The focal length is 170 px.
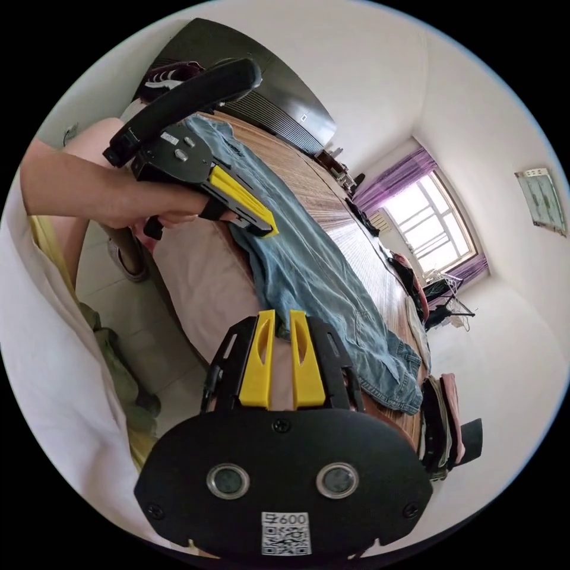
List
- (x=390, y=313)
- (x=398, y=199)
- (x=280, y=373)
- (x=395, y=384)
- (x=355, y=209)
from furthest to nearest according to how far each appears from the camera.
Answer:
(x=398, y=199) > (x=355, y=209) > (x=390, y=313) > (x=395, y=384) > (x=280, y=373)

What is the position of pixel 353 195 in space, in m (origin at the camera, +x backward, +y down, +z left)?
(-4.584, -3.120, -2.170)

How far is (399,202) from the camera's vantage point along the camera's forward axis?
414.0 cm

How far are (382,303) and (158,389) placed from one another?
1250mm

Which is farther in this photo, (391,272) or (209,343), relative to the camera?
(391,272)

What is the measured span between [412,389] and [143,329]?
125.4 centimetres

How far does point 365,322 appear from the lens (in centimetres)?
50.3

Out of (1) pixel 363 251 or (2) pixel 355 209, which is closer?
(1) pixel 363 251

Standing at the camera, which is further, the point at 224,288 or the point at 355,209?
the point at 355,209

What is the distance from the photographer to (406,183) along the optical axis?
3.61 m

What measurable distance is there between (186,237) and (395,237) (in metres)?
5.85

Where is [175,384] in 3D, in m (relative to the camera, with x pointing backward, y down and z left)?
(-0.724, 0.495, 0.599)

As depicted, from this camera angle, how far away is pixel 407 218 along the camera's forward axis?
421.3 centimetres

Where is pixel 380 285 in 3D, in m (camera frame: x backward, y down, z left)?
(-0.925, -0.049, -0.573)

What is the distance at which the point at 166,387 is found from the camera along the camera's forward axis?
682 millimetres

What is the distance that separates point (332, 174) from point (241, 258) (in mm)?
3180

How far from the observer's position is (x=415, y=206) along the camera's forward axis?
3.93m

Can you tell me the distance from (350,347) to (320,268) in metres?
0.23

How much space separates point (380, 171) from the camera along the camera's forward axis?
3.90 metres

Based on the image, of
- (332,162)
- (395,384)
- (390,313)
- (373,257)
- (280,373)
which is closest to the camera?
(280,373)

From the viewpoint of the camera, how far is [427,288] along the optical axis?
3240mm

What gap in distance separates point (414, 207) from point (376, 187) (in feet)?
4.58

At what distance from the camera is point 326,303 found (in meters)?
0.40
